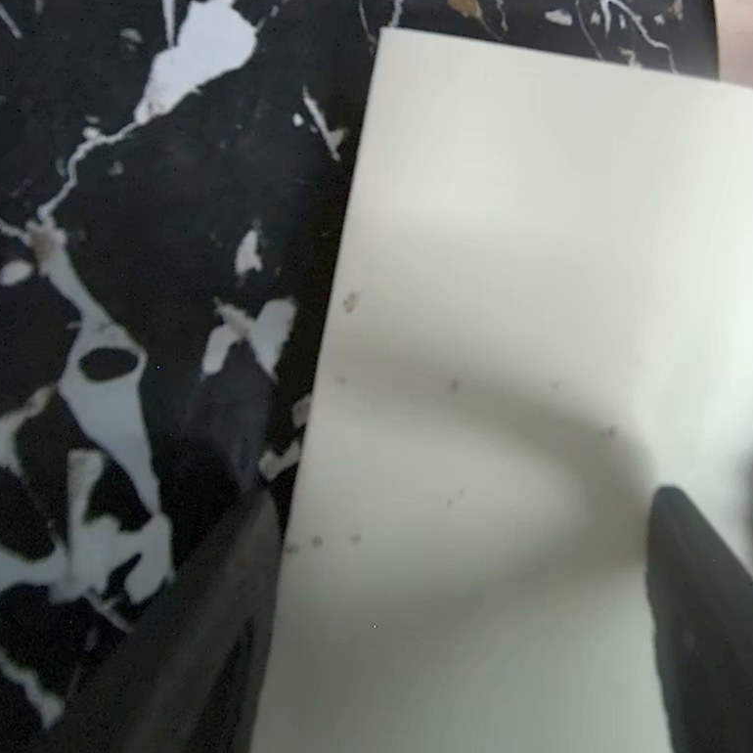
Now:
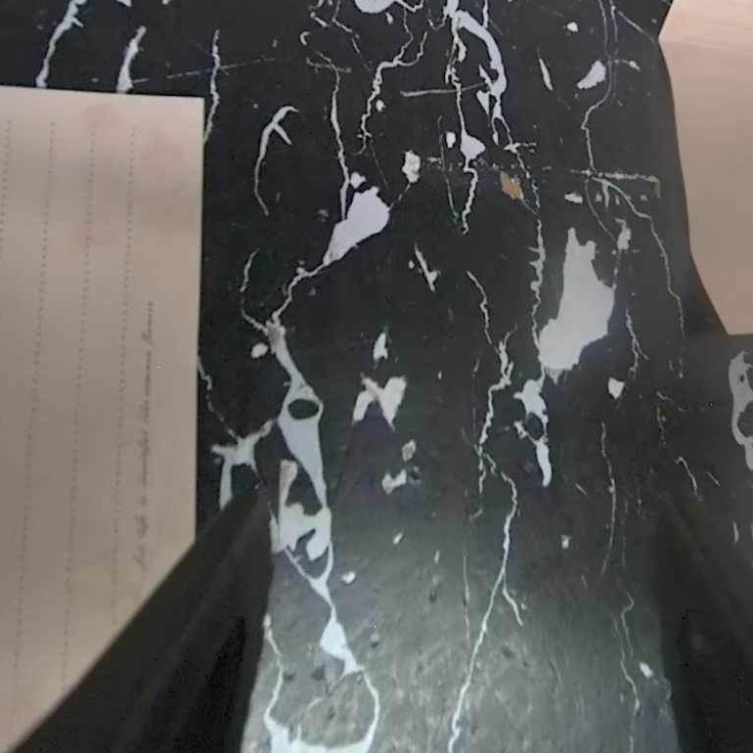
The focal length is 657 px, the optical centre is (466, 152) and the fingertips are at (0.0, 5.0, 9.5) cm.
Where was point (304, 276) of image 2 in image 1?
[99, 142]
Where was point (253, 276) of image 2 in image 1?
out of view
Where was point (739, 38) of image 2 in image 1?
out of view
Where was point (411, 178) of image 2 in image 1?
out of view
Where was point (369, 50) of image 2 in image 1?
out of view
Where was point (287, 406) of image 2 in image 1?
[78, 361]
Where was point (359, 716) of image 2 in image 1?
out of view
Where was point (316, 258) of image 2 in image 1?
[121, 112]
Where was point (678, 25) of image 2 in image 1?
out of view
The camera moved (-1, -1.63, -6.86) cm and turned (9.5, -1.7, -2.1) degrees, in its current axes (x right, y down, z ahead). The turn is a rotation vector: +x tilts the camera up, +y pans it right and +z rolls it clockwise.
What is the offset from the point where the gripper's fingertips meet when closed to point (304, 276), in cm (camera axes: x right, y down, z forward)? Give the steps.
Match in image 1: (99, 142)
Lens distortion: small
Without the rotation = (99, 142) rotated by (-9.5, 1.7, 2.1) degrees = (119, 238)
Parallax in x = 119 - 304 = -185 px
Pixels from centre = 119 - 466 = -347 px
Depth = (focal length × move right - pixels from centre × move ahead) / parallax = (657 × (-1) - (-347) × (-6.86)) / (-185) = (-657 - 2380.42) / (-185) = -3037.42 / (-185) = 16.4 cm
Right of the camera ≈ -4.0 cm
Down from the camera ≈ 2.9 cm
Offset = (right, down, depth) - fingertips = (-4.0, 2.9, 16.4) - (0.0, 5.0, 9.5) = (-4.0, -2.1, 6.9) cm
If I closed now, would that point be between the fingertips? no
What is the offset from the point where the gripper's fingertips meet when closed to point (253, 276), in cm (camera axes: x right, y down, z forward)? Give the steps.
Match in image 1: out of view, so can't triangulate
Depth ≈ 15.8 cm
Right of the camera ≈ -5.1 cm
Down from the camera ≈ 2.8 cm
Offset = (right, down, depth) - fingertips = (-5.1, 2.8, 15.8) - (0.0, 5.0, 9.5) = (-5.1, -2.2, 6.3) cm
If I closed now, would that point be between the fingertips? no
